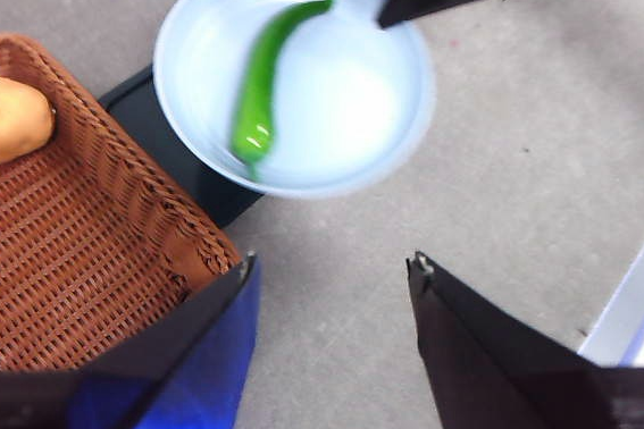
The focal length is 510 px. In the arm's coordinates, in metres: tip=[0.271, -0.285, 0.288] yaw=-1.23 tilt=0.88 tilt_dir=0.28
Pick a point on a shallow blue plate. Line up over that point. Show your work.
Shallow blue plate: pixel (350, 110)
Where the gripper would land: (313, 396)
Error right in the image ~ 0.021 m
Error up in the image ~ 0.164 m
Image right, in the arm's axes = (cos(yaw), sin(yaw)) = (cos(-1.23), sin(-1.23)) = (0.334, -0.942)
Image up, in the arm's axes = (-sin(yaw), cos(yaw)) = (0.942, 0.334)
Move = error right * image right + error up * image up = 0.021 * (0.334, -0.942) + 0.164 * (0.942, 0.334) = (0.162, 0.035) m
Target = tip + move = (0.271, -0.285) + (0.162, 0.035) = (0.433, -0.250) m
Distance to move = sqrt(0.162**2 + 0.035**2) = 0.166 m
Already lined up (within 0.02 m)? 0.166 >= 0.02, so no
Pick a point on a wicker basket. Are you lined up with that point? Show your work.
Wicker basket: pixel (68, 235)
Where the gripper would land: (313, 396)
Error right in the image ~ -0.189 m
Error up in the image ~ 0.111 m
Image right, in the arm's axes = (cos(yaw), sin(yaw)) = (cos(-1.23), sin(-1.23)) = (0.334, -0.942)
Image up, in the arm's axes = (-sin(yaw), cos(yaw)) = (0.942, 0.334)
Move = error right * image right + error up * image up = -0.189 * (0.334, -0.942) + 0.111 * (0.942, 0.334) = (0.041, 0.215) m
Target = tip + move = (0.271, -0.285) + (0.041, 0.215) = (0.312, -0.070) m
Distance to move = sqrt(0.041**2 + 0.215**2) = 0.219 m
Lined up (within 0.02 m)? 0.219 >= 0.02, so no
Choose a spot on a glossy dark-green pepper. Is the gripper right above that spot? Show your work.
Glossy dark-green pepper: pixel (264, 86)
Where the gripper would land: (313, 396)
Error right in the image ~ -0.037 m
Error up in the image ~ 0.168 m
Image right, in the arm's axes = (cos(yaw), sin(yaw)) = (cos(-1.23), sin(-1.23)) = (0.334, -0.942)
Image up, in the arm's axes = (-sin(yaw), cos(yaw)) = (0.942, 0.334)
Move = error right * image right + error up * image up = -0.037 * (0.334, -0.942) + 0.168 * (0.942, 0.334) = (0.146, 0.091) m
Target = tip + move = (0.271, -0.285) + (0.146, 0.091) = (0.417, -0.194) m
Distance to move = sqrt(0.146**2 + 0.091**2) = 0.172 m
Lined up (within 0.02 m)? 0.172 >= 0.02, so no
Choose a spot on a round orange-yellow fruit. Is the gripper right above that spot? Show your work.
Round orange-yellow fruit: pixel (5, 117)
Where the gripper would land: (313, 396)
Error right in the image ~ -0.230 m
Error up in the image ~ 0.181 m
Image right, in the arm's axes = (cos(yaw), sin(yaw)) = (cos(-1.23), sin(-1.23)) = (0.334, -0.942)
Image up, in the arm's axes = (-sin(yaw), cos(yaw)) = (0.942, 0.334)
Move = error right * image right + error up * image up = -0.230 * (0.334, -0.942) + 0.181 * (0.942, 0.334) = (0.094, 0.277) m
Target = tip + move = (0.271, -0.285) + (0.094, 0.277) = (0.365, -0.008) m
Distance to move = sqrt(0.094**2 + 0.277**2) = 0.293 m
Lined up (within 0.02 m)? 0.293 >= 0.02, so no
